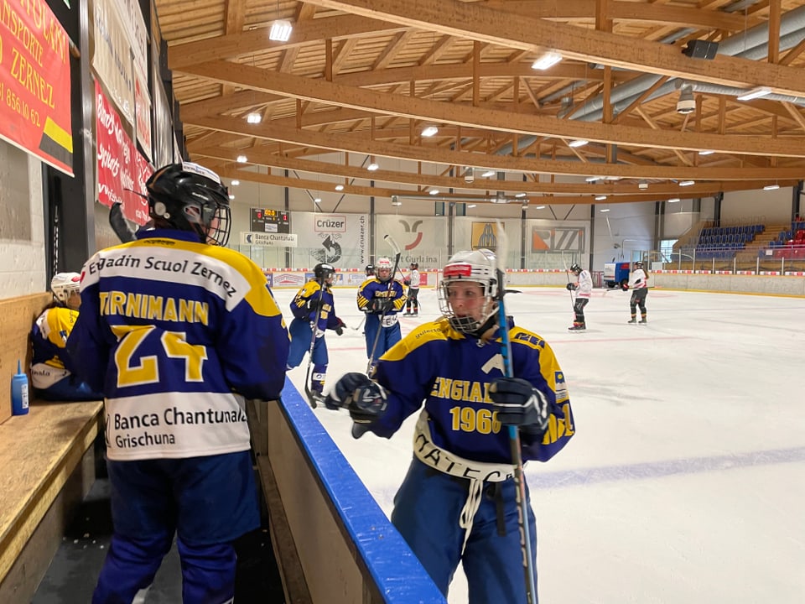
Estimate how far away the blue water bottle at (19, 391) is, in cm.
232.2
